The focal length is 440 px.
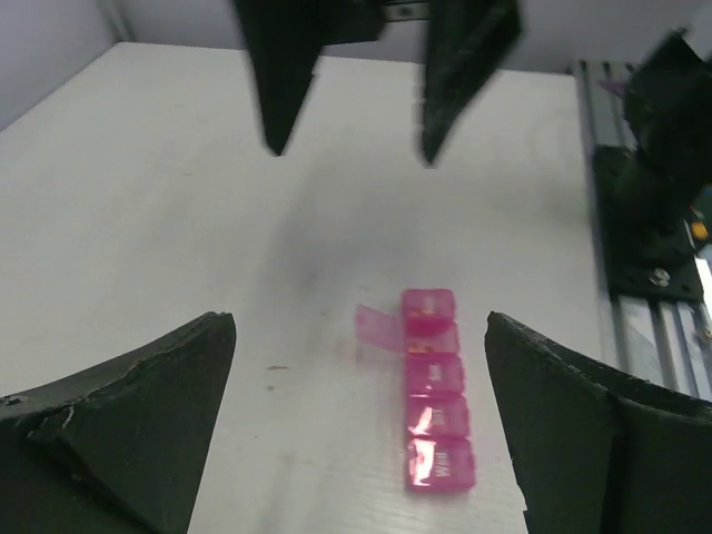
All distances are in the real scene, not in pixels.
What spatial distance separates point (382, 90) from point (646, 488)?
0.567 metres

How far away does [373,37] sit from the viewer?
23.8cm

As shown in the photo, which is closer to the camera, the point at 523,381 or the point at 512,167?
the point at 523,381

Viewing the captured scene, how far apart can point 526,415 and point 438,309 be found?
0.214 m

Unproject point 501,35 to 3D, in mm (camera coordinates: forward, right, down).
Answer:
(193, 65, -106)

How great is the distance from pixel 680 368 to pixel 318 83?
0.510 m

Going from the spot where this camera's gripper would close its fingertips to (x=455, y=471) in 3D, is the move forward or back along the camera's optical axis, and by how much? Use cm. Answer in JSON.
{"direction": "forward", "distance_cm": 10.3}

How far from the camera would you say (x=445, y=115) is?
0.177 meters

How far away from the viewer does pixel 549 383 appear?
0.098 meters

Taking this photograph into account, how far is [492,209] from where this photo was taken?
1.378 feet

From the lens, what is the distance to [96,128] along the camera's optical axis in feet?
1.793

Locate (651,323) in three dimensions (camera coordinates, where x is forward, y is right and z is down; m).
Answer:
(0.337, 0.230, 0.040)

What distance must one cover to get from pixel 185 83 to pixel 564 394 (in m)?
0.652

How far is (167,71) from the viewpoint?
63.0 centimetres

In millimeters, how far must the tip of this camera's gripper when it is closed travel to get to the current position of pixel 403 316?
182

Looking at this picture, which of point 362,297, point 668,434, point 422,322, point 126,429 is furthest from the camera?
point 362,297

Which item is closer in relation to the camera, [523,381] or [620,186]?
[523,381]

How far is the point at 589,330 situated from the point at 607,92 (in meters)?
0.366

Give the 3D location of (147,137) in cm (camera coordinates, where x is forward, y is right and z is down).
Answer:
(52.7, -25.5, -16.3)

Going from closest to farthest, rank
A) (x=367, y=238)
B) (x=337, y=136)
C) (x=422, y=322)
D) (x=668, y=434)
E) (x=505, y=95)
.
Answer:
(x=668, y=434) < (x=422, y=322) < (x=367, y=238) < (x=337, y=136) < (x=505, y=95)

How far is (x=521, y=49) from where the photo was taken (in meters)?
0.600

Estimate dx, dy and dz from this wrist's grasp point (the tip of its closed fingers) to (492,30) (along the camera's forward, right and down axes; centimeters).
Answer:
(3.8, 5.9, -12.3)

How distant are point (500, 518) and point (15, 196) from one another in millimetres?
555

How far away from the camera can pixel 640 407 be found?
71mm

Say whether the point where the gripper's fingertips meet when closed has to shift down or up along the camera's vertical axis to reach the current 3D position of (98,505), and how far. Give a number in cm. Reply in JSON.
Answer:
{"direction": "down", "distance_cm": 2.3}

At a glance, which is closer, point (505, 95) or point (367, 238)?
point (367, 238)

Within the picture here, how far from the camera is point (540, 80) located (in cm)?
56.4
